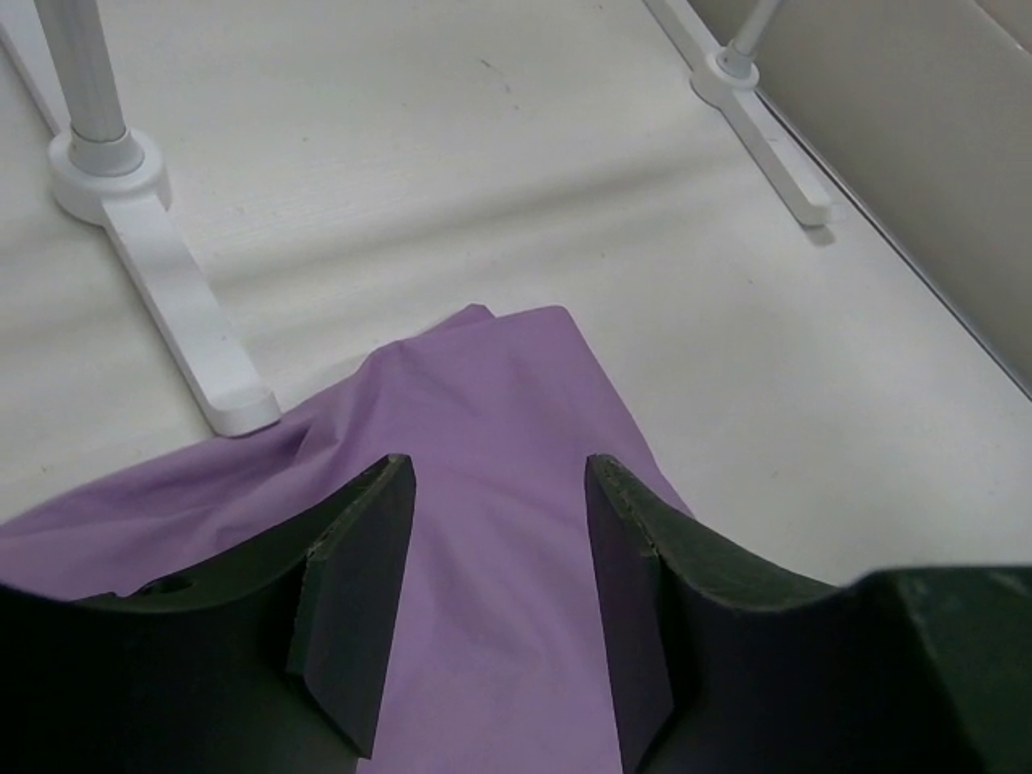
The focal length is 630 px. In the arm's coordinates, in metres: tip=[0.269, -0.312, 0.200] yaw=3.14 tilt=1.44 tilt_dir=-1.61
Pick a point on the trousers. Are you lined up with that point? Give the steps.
Trousers: pixel (484, 403)
Spot straight below the gripper: (404, 622)
Gap right in the picture ≈ 0.032 m
Gap up in the picture ≈ 0.114 m
Picture right, in the arm's axes = (cos(yaw), sin(yaw)) = (cos(3.14), sin(3.14)) = (-1.000, 0.002)
Picture up, in the arm's axes = (-sin(yaw), cos(yaw)) = (-0.002, -1.000)
Move = gap right * picture right + gap up * picture up = 0.032 * (-1.000, 0.002) + 0.114 * (-0.002, -1.000) = (-0.032, -0.114) m
Goal = tip + move = (0.269, -0.312) + (-0.032, -0.114) = (0.237, -0.426) m
Length of the move = sqrt((-0.032)^2 + (-0.114)^2) = 0.118 m
Lined up (within 0.02 m)? 0.118 >= 0.02, so no
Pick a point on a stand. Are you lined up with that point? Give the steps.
Stand: pixel (178, 315)
Spot straight below the gripper: (404, 622)
Gap right in the picture ≈ -0.132 m
Gap up in the picture ≈ 0.141 m
Picture right, in the arm's axes = (cos(yaw), sin(yaw)) = (cos(3.14), sin(3.14)) = (-1.000, 0.002)
Picture up, in the arm's axes = (-sin(yaw), cos(yaw)) = (-0.002, -1.000)
Move = gap right * picture right + gap up * picture up = -0.132 * (-1.000, 0.002) + 0.141 * (-0.002, -1.000) = (0.132, -0.141) m
Goal = tip + move = (0.269, -0.312) + (0.132, -0.141) = (0.401, -0.453) m
Length of the move = sqrt(0.132^2 + (-0.141)^2) = 0.193 m
Lined up (within 0.02 m)? 0.193 >= 0.02, so no
